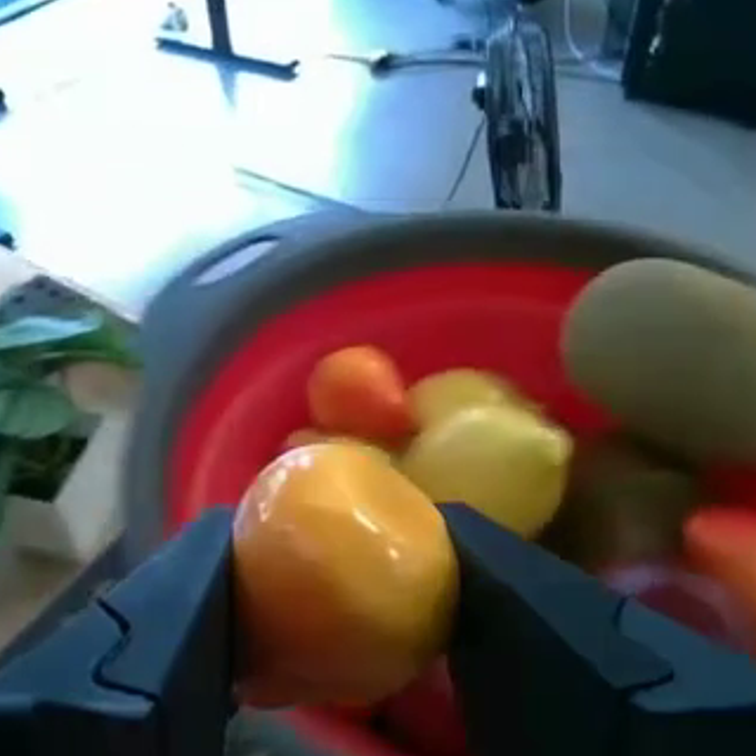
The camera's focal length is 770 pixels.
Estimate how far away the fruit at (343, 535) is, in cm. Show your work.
Physical size ≈ 3.1 cm
Endpoints: (341, 444), (349, 701)
Size in the image = √((349 − 341)² + (701 − 444)²) = 257 px
Distance = focal length × physical size ÷ size in the image = 770 × 3.1 ÷ 257 = 9.3 cm
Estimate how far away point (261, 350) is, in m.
0.25
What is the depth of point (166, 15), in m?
3.33
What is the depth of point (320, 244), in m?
0.26
